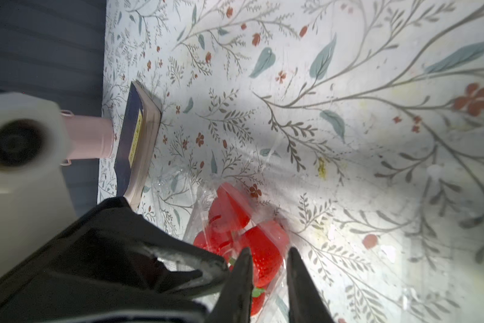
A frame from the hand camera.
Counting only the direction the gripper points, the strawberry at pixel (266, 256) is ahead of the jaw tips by 34 mm.
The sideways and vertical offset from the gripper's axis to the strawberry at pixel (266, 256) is 4 mm to the left and 46 mm down.
